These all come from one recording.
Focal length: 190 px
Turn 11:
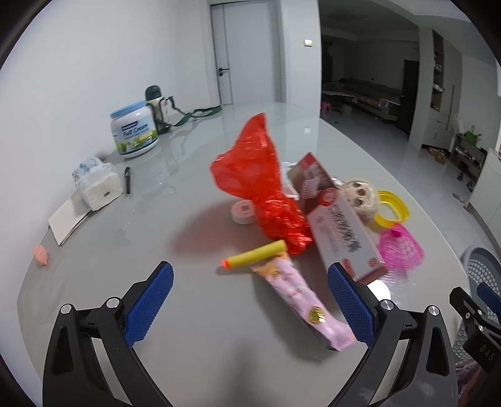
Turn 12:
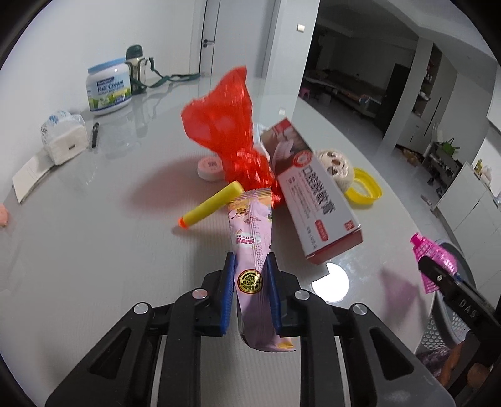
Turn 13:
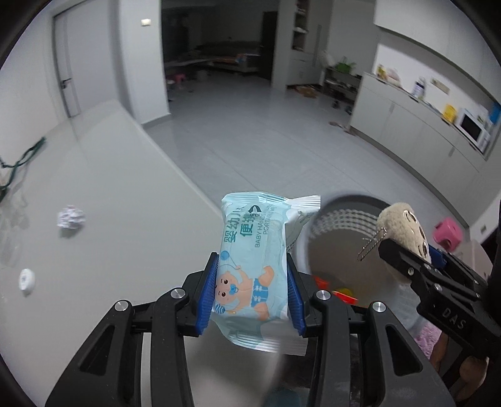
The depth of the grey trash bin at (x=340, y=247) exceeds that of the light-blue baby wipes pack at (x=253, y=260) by 10.3 in.
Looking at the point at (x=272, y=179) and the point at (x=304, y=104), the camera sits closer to the point at (x=272, y=179).
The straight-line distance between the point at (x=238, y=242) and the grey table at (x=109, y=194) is 9.7 in.
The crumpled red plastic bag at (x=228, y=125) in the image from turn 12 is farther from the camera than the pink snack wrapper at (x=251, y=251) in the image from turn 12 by 2.0 in.
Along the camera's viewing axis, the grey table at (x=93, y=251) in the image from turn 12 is 5.7 in out.
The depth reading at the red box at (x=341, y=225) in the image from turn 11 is 7.0 in.
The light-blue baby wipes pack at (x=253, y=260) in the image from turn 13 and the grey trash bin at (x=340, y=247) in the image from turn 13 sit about 12.7 in from each other.
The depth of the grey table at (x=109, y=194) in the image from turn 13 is 9.2 in.
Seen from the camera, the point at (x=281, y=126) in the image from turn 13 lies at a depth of 76.3 in.
